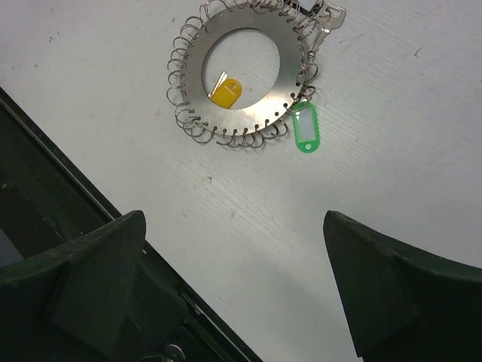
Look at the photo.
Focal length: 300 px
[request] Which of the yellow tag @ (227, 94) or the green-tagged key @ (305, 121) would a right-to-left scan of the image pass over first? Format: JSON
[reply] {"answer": "the green-tagged key"}
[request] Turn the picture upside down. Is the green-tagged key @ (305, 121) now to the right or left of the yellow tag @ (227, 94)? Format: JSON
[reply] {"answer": "left"}
